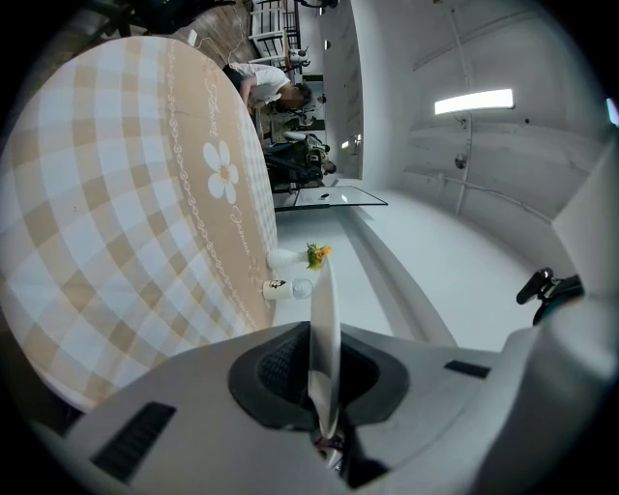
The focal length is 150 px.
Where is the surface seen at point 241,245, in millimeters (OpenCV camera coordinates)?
(-224, -6, 441)

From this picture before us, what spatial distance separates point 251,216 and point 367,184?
9.638 ft

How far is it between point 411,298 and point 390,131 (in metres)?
3.190

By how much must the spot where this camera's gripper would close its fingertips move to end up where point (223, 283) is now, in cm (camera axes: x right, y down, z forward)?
(-22.5, 3.9, 21.6)

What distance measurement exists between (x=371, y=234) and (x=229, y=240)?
1.077 meters

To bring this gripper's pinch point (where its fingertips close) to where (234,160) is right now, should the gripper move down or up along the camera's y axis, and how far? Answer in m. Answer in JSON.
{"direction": "up", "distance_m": 0.330}

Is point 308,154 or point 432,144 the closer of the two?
point 308,154

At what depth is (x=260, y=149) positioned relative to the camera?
0.650 m

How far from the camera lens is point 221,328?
0.281 m

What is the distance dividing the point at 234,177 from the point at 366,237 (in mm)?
1162

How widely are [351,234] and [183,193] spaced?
1388 mm

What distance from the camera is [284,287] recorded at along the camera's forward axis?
58.9cm

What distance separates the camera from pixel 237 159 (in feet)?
1.370

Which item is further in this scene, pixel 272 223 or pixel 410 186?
pixel 410 186

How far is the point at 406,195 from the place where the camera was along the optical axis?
7.558 feet

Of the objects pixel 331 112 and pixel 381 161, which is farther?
pixel 331 112

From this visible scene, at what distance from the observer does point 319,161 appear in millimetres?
1477

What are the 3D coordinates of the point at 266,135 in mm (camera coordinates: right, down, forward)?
(-500, -1244, 1365)

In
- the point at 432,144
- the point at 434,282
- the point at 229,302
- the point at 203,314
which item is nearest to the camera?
the point at 203,314

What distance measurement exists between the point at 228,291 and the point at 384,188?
11.181ft

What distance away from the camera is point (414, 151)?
2.300 metres

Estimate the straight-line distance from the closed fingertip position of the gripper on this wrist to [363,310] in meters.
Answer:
0.711

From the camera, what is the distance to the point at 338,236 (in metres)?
1.432

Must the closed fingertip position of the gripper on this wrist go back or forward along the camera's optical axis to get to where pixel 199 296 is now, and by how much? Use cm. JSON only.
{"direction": "forward", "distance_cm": 12.7}

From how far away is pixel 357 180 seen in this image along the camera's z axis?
280.0cm

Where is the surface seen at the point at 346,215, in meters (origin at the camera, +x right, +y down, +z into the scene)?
(0.474, -0.426, 1.898)

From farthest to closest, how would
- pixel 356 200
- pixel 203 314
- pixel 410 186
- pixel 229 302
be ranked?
pixel 410 186 > pixel 356 200 > pixel 229 302 > pixel 203 314
